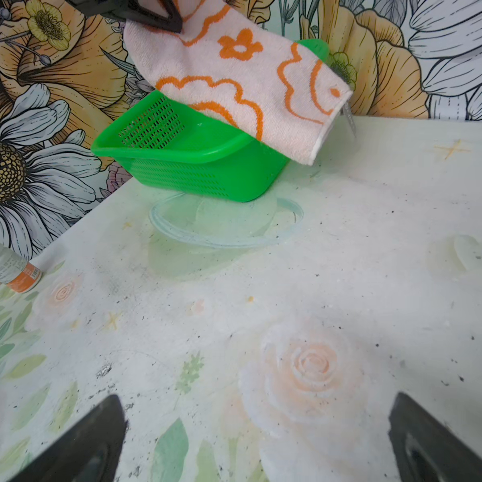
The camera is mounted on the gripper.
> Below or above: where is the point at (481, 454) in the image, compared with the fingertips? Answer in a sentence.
In the image, the point at (481, 454) is below the fingertips.
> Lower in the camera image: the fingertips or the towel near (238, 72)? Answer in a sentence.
In the camera image, the fingertips appear lower than the towel near (238, 72).
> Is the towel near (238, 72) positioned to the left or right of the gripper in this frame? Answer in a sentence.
Relative to my fingers, the towel is on my left.
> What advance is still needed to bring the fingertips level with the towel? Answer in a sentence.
In the gripper's forward direction, the gap from the tips to the towel measures 28.2 cm.
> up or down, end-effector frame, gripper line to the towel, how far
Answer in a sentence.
In the gripper frame, the vertical correction needed to align with the towel is 12.1 cm up.
